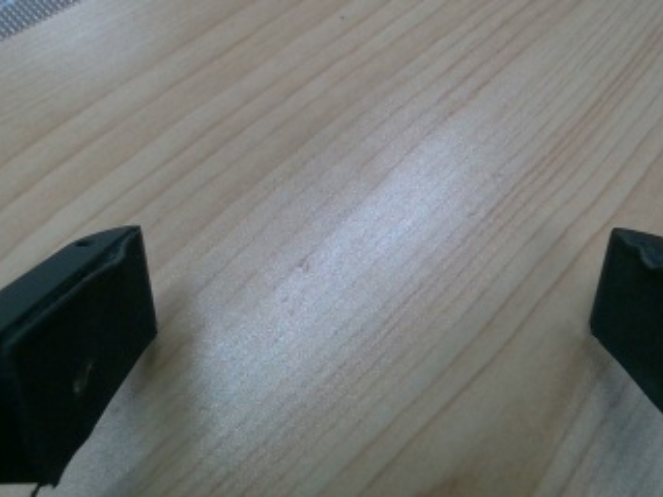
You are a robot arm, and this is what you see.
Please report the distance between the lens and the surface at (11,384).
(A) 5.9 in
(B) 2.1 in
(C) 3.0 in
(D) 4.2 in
(B) 2.1 in
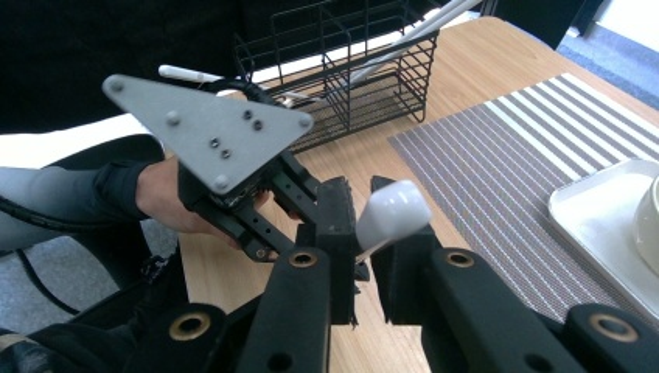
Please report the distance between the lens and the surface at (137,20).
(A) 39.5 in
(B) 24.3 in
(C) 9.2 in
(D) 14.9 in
(A) 39.5 in
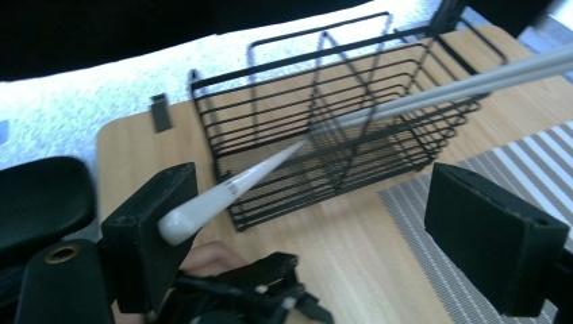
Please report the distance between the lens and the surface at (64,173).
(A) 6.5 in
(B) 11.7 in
(B) 11.7 in
